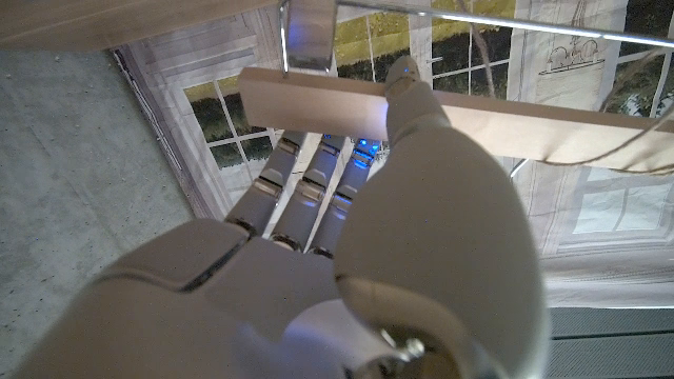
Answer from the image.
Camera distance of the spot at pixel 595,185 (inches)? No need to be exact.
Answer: around 22 inches
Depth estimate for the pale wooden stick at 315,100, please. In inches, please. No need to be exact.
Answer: around 5 inches
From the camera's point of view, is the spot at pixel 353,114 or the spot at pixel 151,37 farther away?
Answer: the spot at pixel 151,37
